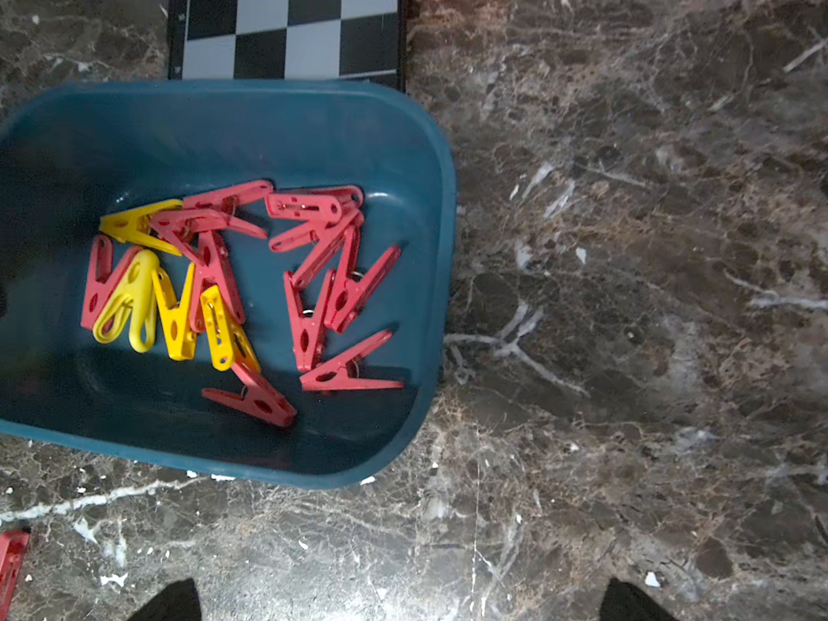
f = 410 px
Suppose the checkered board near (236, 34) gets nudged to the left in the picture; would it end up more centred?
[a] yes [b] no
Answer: b
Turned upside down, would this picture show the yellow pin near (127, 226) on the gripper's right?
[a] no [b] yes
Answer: b
